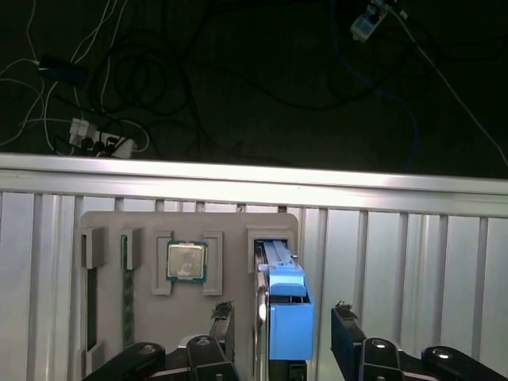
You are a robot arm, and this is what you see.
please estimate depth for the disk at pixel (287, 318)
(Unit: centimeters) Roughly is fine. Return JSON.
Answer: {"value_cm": 14}
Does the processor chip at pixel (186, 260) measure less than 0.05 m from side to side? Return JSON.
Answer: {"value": true}
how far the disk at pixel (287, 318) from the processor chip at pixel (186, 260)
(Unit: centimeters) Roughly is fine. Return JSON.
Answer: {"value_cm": 16}
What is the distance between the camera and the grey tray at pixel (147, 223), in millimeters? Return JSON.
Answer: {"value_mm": 292}
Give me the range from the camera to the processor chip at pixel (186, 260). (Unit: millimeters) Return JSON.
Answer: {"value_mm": 281}
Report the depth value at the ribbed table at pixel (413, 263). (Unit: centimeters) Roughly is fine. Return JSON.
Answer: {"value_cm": 30}
